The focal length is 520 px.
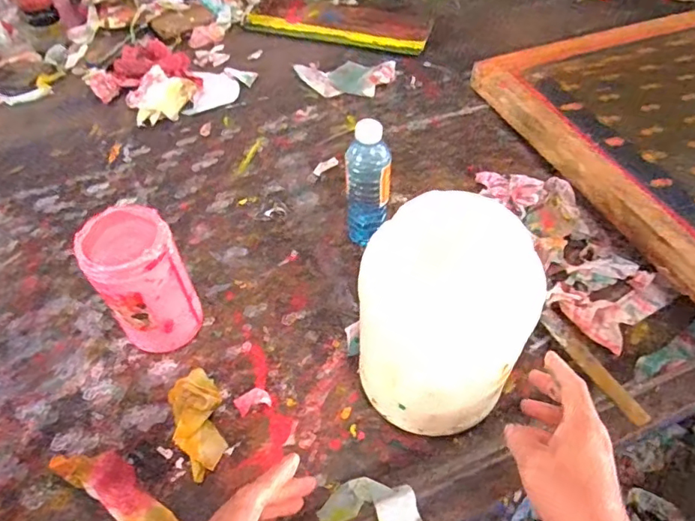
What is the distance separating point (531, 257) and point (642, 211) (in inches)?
13.20

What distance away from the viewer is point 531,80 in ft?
2.97

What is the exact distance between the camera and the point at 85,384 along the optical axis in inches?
24.44

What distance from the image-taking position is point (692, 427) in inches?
58.31

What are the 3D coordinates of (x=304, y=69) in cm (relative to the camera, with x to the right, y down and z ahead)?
(-7.9, -35.2, 99.2)

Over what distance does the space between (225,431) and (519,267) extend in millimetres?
366

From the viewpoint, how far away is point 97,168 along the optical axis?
2.771 ft

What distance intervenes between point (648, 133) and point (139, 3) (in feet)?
3.11

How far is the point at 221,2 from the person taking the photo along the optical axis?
1.11 meters

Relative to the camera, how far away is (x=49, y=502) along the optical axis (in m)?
0.53

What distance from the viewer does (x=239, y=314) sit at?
2.228 feet

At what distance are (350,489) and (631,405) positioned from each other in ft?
1.02

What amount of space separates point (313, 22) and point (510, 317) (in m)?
0.86

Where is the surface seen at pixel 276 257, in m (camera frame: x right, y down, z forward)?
(-0.100, -0.003, 0.735)

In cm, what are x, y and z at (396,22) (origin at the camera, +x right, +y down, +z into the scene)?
(10.2, -48.7, 110.6)

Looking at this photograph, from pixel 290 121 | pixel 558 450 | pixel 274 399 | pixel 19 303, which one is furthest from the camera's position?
pixel 290 121

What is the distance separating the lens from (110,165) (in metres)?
0.85

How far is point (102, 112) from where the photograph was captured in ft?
3.10

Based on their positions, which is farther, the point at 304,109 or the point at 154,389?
the point at 304,109

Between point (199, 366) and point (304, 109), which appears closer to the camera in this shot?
point (199, 366)

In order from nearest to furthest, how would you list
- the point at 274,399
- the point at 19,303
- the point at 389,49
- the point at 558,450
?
1. the point at 558,450
2. the point at 274,399
3. the point at 19,303
4. the point at 389,49

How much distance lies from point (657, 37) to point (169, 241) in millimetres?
979

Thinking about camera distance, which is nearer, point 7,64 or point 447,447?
point 447,447
